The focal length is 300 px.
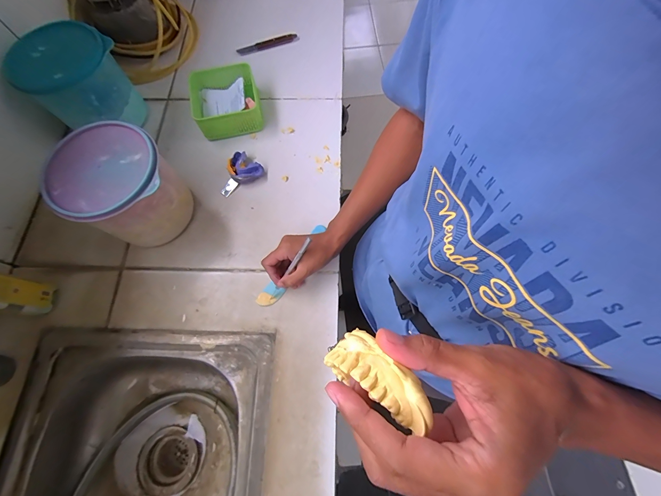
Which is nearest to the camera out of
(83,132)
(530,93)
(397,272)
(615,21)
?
(615,21)

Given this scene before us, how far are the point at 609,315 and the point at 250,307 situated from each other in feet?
1.542

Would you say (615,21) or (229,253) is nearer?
(615,21)

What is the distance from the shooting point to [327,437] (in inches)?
17.76

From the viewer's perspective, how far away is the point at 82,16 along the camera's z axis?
647 millimetres

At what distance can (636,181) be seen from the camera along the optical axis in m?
0.120

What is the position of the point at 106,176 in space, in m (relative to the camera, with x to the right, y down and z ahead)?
(-0.332, -0.105, 0.442)

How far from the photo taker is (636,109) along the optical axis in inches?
4.53

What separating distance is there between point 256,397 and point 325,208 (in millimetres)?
350

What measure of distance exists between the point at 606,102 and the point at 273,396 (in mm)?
500

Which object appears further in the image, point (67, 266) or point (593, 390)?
point (67, 266)

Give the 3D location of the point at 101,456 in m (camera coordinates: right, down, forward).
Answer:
(-0.406, 0.370, 0.530)

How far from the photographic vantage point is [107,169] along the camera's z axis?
0.446 meters

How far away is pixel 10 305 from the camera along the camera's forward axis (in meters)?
0.454

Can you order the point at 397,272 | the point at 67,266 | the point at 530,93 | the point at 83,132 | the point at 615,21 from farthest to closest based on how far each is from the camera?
the point at 67,266, the point at 83,132, the point at 397,272, the point at 530,93, the point at 615,21

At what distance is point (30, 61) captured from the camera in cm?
52.2

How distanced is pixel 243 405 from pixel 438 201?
42.9 centimetres

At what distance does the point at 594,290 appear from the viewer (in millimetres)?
147

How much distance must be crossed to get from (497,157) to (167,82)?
0.785m

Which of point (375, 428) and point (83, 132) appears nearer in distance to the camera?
point (375, 428)

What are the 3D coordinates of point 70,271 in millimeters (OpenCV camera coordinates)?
(-472, 43, 542)

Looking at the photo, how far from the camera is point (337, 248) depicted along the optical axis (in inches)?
19.32

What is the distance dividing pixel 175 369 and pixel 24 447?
219 millimetres
